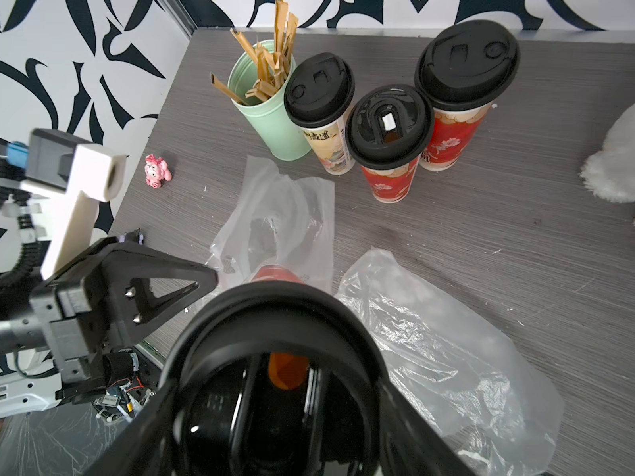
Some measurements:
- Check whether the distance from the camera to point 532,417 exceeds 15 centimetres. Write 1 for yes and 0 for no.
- 1
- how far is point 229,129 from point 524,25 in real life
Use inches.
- around 21.2 inches
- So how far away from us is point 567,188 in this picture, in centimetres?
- around 40.9 centimetres
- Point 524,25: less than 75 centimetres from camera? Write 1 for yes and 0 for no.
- 1
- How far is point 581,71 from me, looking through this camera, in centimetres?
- around 43.9 centimetres
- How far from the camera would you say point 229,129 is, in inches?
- around 22.8 inches
